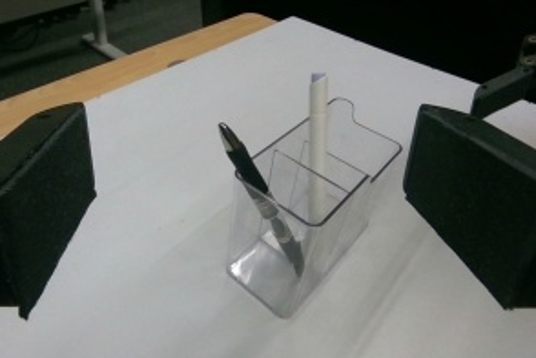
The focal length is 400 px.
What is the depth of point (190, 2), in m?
2.549
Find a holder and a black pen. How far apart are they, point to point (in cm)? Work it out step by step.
Holder: pixel (281, 265), depth ≈ 24.8 cm
Black pen: pixel (237, 154), depth ≈ 23.2 cm
Offset across the image ≈ 7.6 cm
Depth offset = 24.8 - 23.2 = 1.6 cm
Straight-line distance = √(offset across the image² + depth offset²) = √(7.6² + 1.6²) = 7.8 cm
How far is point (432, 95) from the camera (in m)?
0.517
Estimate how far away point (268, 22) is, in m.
0.729
